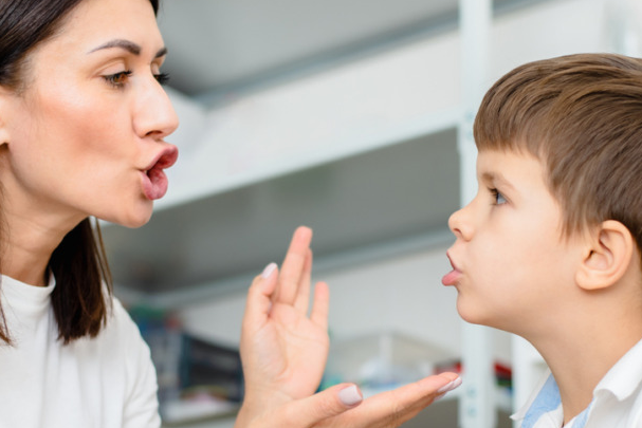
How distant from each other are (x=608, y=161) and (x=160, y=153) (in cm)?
48

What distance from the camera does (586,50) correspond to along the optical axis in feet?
6.41

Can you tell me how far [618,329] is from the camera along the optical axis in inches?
37.9

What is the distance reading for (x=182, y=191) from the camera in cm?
195

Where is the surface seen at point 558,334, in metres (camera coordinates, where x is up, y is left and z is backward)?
(-0.12, -0.23, -0.98)

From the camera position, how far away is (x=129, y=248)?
2234 mm

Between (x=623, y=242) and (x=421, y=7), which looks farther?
(x=421, y=7)

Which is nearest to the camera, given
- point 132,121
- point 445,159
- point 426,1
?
point 132,121

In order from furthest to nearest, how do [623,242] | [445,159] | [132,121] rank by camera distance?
[445,159] > [132,121] > [623,242]

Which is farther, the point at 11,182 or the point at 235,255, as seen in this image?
the point at 235,255

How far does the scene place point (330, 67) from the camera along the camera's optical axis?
7.62 ft

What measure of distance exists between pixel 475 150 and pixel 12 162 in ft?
2.27

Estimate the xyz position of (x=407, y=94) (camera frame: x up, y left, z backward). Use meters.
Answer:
(0.25, -0.18, -2.20)

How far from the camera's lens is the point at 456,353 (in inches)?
77.7

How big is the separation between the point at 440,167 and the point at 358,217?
289 mm

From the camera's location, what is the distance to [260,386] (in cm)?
102

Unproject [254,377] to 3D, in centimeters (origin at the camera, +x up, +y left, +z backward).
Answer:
(-17, 7, -102)

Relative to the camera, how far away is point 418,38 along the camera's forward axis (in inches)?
86.6

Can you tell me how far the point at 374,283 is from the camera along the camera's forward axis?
2175mm

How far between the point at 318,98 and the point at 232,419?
2.59ft

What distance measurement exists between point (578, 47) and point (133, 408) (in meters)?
1.16

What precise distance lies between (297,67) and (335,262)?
47 cm

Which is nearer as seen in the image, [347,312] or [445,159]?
[445,159]
